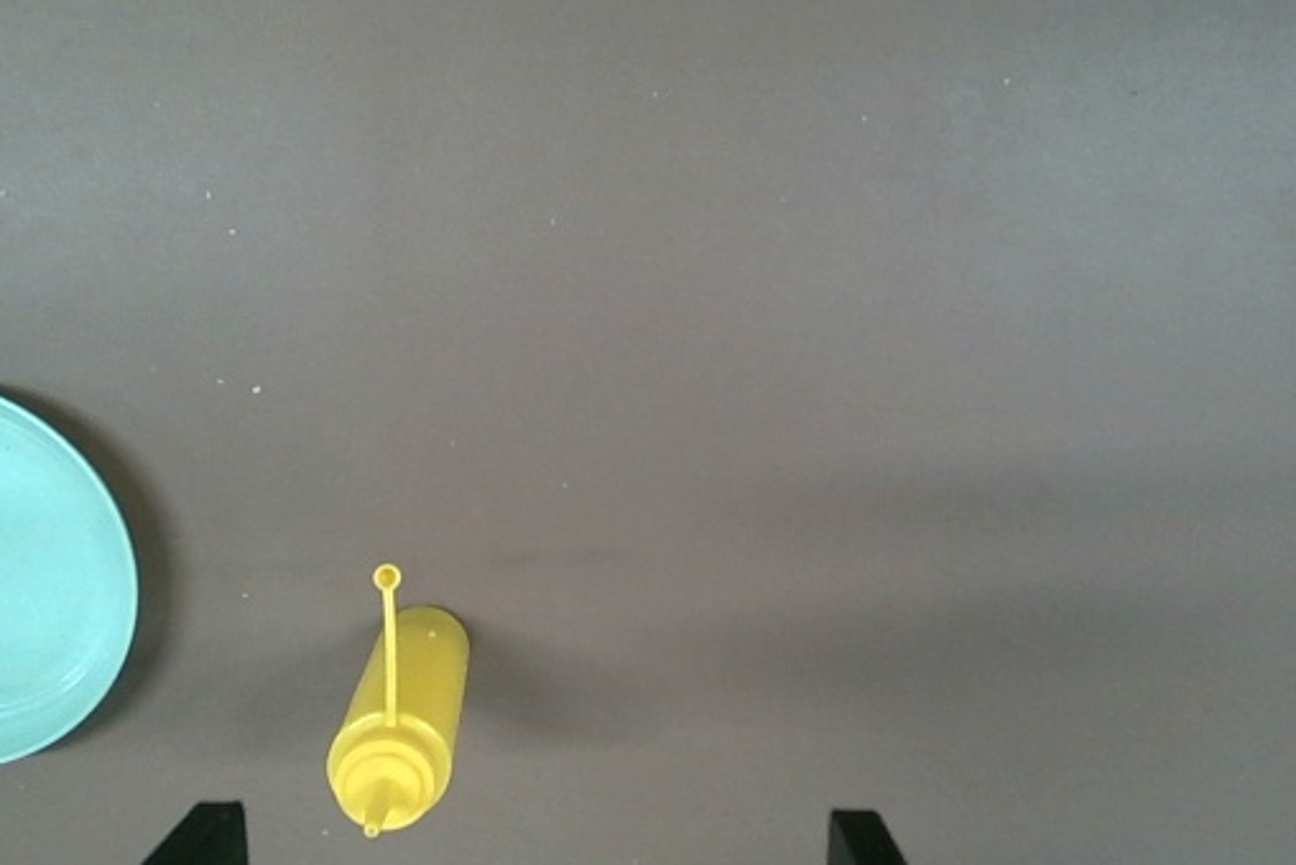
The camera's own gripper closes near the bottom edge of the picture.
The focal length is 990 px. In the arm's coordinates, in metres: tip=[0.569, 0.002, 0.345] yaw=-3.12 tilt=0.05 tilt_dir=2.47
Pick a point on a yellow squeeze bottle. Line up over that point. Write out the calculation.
Yellow squeeze bottle: at (394, 746)
Going straight down, the gripper lands at: (558, 488)
Gap right in the picture ≈ -0.063 m
Gap up in the picture ≈ -0.074 m
Picture right, in the arm's axes = (cos(yaw), sin(yaw)) = (cos(-3.12), sin(-3.12)) = (-1.000, -0.022)
Picture up, in the arm's axes = (-sin(yaw), cos(yaw)) = (0.022, -1.000)
Move = gap right × picture right + gap up × picture up = -0.063 × (-1.000, -0.022) + (-0.074) × (0.022, -1.000) = (0.061, 0.075) m
Goal = tip + move = (0.569, 0.002) + (0.061, 0.075) = (0.630, 0.077) m
Length of the move = √(0.061² + 0.075²) = 0.097 m
Lined up before moving (within 0.02 m)? 0.097 ≥ 0.02, so no
